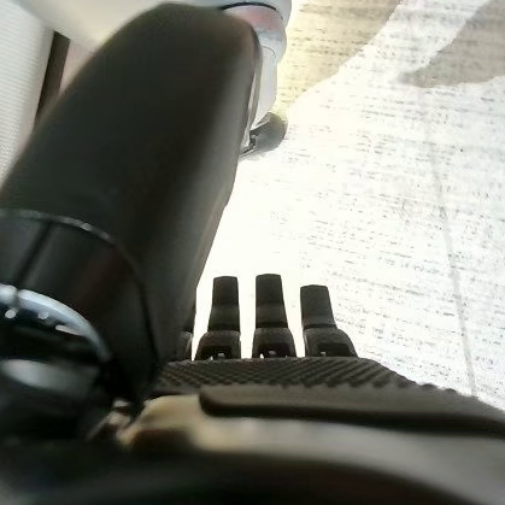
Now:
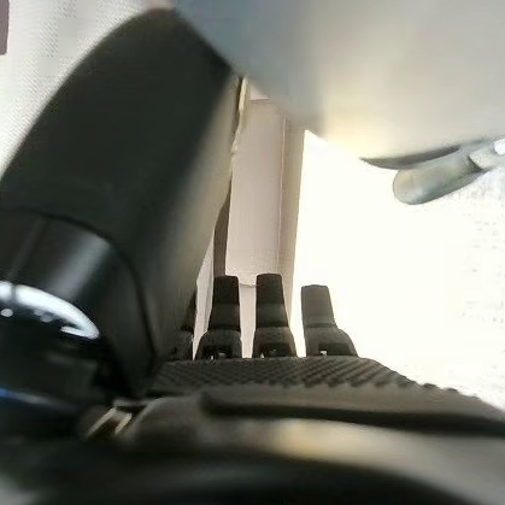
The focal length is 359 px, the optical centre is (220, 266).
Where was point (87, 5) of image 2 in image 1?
out of view
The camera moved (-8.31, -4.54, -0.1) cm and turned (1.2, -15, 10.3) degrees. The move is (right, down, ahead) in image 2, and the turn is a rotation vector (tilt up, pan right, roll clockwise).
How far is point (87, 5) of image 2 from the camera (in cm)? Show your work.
Same point in image 1: out of view, so can't triangulate
Estimated depth ≈ 30.6 cm
